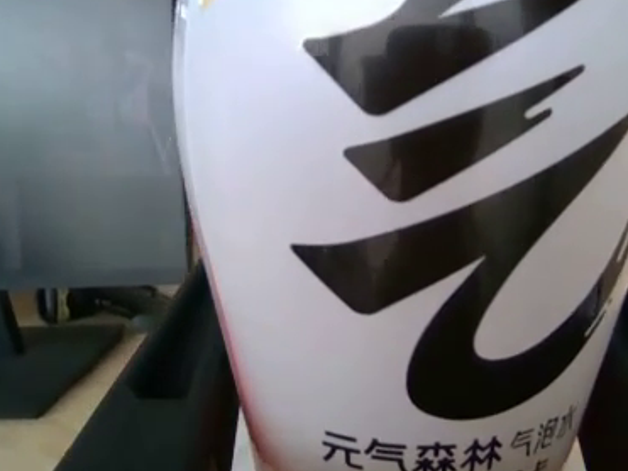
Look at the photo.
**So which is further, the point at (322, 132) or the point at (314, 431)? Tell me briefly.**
Looks like the point at (314, 431).

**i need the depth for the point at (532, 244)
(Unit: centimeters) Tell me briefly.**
About 6.0 centimeters.

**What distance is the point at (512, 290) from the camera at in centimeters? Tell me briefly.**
Somewhere near 6.3 centimeters.

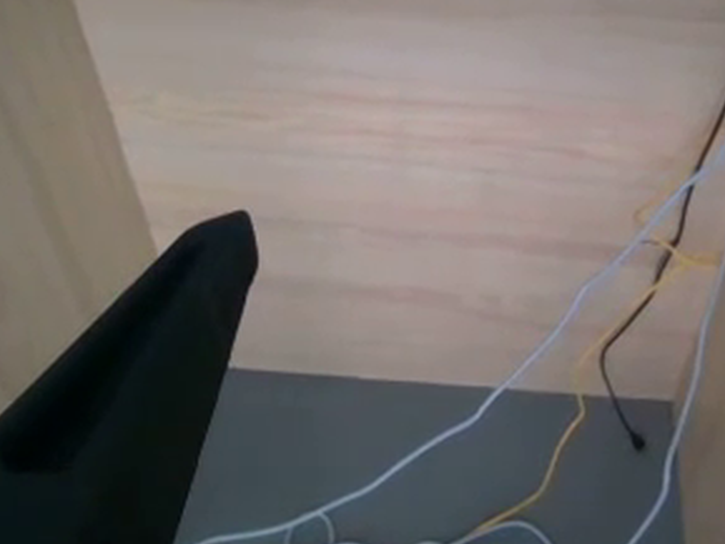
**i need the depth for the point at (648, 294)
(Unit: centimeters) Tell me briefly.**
About 110.3 centimeters.

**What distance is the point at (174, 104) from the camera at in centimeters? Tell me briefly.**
Somewhere near 102.6 centimeters.

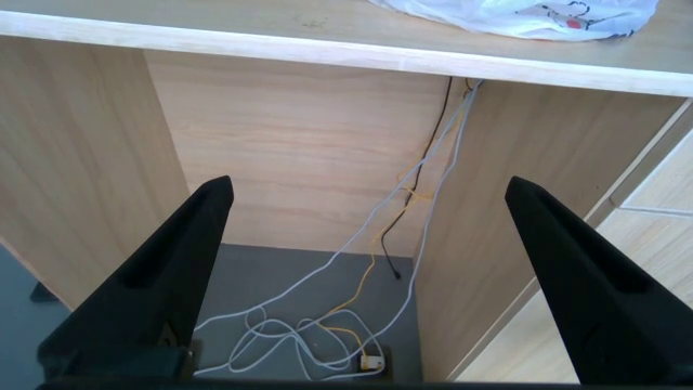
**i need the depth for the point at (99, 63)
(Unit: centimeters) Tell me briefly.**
About 68.9 centimeters.

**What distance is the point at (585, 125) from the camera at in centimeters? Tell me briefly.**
Somewhere near 47.2 centimeters.

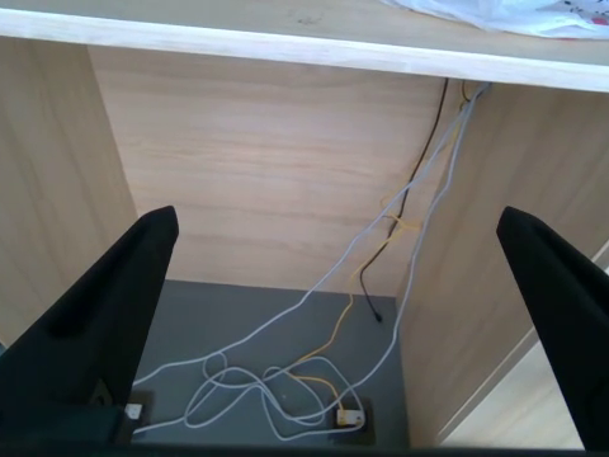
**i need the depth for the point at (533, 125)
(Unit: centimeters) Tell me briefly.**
About 63.0 centimeters.

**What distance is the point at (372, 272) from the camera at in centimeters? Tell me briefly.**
Somewhere near 124.7 centimeters.

